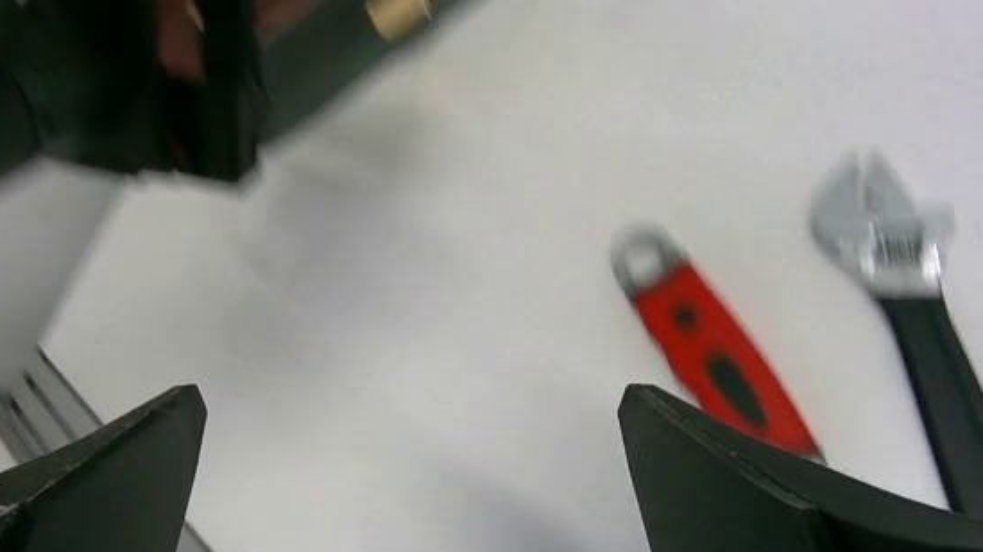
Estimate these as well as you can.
In the camera image, is it false that the red-handled adjustable wrench at (718, 361) isn't on the black-handled adjustable wrench at (939, 368)'s right? Answer in JSON.

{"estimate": "no"}

Which direction in the camera image, right or left, would you advise sending the gripper so it ends up farther from the red-handled adjustable wrench at (718, 361)? Answer in JSON.

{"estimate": "left"}

To push the black-handled adjustable wrench at (939, 368) toward the gripper, which side of it should your hand go on, left or right, as seen from the camera? Answer in JSON.

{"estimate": "right"}

